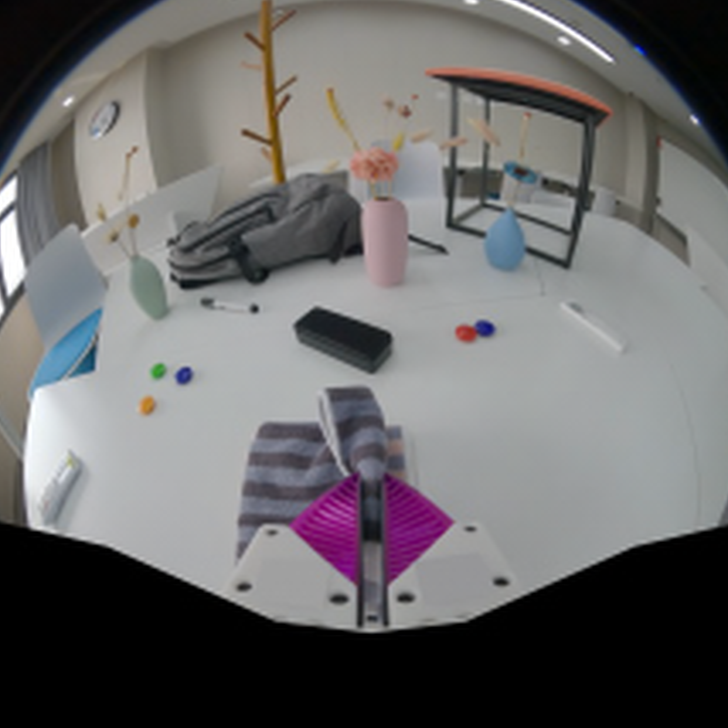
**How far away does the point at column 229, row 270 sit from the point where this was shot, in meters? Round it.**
about 0.54 m

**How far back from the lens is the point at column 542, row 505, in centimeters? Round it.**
about 23 cm

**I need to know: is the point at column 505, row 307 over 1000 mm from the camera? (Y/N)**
N

